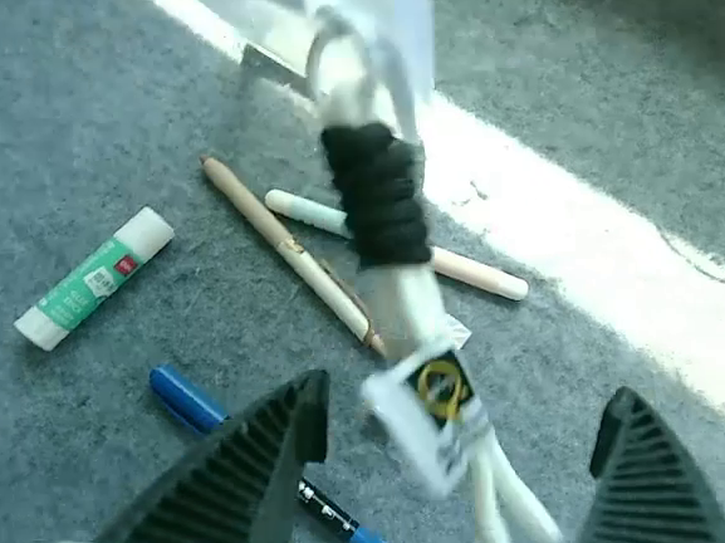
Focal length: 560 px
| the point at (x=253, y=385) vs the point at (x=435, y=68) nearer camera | point at (x=253, y=385) |
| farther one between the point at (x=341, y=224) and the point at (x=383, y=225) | point at (x=341, y=224) |
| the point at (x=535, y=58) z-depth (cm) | 35.6 |
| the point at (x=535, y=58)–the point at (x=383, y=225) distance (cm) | 25.3 |
